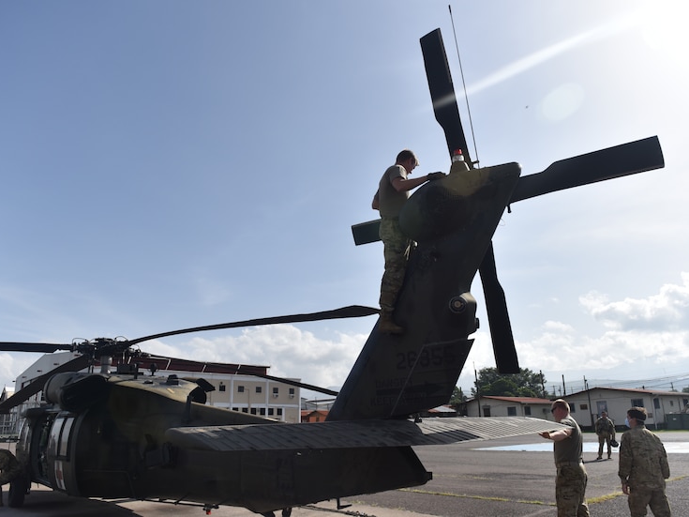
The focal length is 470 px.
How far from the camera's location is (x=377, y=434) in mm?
4280

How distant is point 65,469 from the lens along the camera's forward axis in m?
7.76

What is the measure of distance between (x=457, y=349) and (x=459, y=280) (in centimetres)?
69

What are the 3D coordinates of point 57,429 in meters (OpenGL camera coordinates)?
(-5.04, -3.00, -8.24)

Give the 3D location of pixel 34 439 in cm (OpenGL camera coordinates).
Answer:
(-629, -367, -949)

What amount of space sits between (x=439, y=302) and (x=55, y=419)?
764 centimetres

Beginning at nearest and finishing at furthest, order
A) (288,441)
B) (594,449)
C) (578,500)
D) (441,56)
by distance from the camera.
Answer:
(288,441), (441,56), (578,500), (594,449)

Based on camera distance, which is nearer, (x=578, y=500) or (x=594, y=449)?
(x=578, y=500)

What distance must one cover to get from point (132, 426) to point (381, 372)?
4652 millimetres

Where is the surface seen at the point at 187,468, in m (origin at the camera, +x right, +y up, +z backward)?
(-2.13, -2.84, -6.37)

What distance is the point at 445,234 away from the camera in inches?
190

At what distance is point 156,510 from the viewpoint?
9389mm

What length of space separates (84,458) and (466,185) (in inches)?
285

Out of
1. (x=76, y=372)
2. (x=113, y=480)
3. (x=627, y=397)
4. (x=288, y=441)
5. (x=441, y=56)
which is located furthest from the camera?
(x=627, y=397)

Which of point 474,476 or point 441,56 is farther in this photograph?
point 474,476

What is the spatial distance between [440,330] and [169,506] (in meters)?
8.19

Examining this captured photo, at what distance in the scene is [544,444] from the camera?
26.9m

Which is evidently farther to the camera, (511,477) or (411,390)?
(511,477)

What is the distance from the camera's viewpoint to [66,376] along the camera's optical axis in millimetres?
8620

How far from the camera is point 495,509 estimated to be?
876 cm

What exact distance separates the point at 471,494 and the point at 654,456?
5.10 metres

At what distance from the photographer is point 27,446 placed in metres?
9.63

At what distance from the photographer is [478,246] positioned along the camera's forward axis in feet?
15.4
